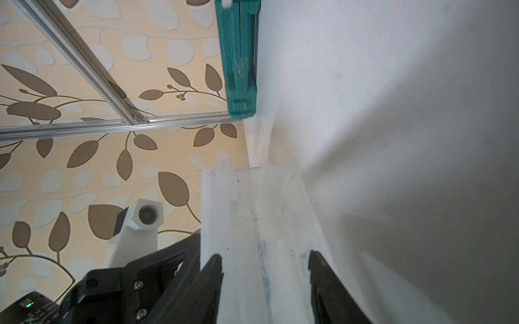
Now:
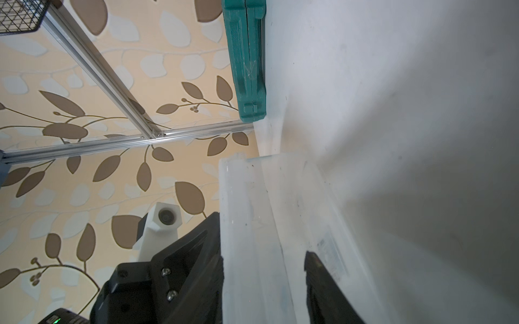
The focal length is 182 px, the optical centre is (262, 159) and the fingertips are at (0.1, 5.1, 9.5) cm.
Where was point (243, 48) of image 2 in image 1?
[235, 43]
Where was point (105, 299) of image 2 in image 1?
[70, 309]
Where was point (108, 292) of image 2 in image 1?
[74, 303]
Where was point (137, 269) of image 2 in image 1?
[109, 277]
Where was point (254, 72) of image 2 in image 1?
[245, 69]
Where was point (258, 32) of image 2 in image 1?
[250, 28]
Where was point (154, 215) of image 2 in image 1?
[134, 213]
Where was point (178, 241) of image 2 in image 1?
[155, 254]
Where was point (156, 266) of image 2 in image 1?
[129, 277]
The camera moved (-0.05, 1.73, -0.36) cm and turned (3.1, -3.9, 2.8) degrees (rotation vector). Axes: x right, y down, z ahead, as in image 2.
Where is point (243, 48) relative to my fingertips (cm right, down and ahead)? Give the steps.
Same point in image 1: (235, 43)
Lens distortion: small, but non-square pixels can throw off triangulation
Depth by eye ≈ 25.4 cm
Right of the camera ≈ -2.7 cm
Down from the camera ≈ -14.5 cm
From the fingertips = (right, down, depth) - fingertips = (-2.7, -14.5, 25.4) - (0.1, 5.1, 9.5) = (-2.8, -19.6, 15.9) cm
Would closing now pinch that exact spot? no
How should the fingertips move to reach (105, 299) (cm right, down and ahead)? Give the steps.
Same point in image 1: (70, 309)
Lens distortion: small
Corrected for the turn = (70, 309) rotated by (-3.1, 3.9, -2.8) degrees = (94, 324)
Disparity in y = 324 - 299 = 25 px
Pixels from centre = 324 - 159 = 165 px
Depth = (focal length * move down - pixels from centre * move ahead) / disparity = (182 * 1.73 - 165 * (-0.36)) / 25 = (314.86 - (-59.4)) / 25 = 374.26 / 25 = 15.0 cm
Right of the camera ≈ -13.1 cm
Down from the camera ≈ 10.8 cm
From the fingertips = (right, down, depth) - fingertips = (-13.1, 10.8, 15.0) - (0.1, 5.1, 9.5) = (-13.2, 5.7, 5.5) cm
Would closing now pinch that exact spot? no
